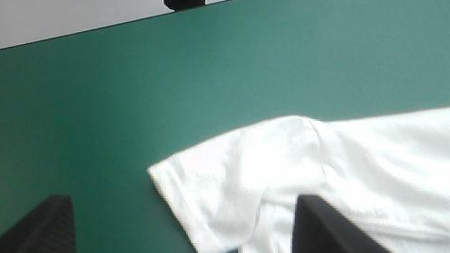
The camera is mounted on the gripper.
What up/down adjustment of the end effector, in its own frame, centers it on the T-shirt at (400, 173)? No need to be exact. Down by 118 millimeters
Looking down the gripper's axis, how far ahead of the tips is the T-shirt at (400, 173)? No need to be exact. About 240 millimeters
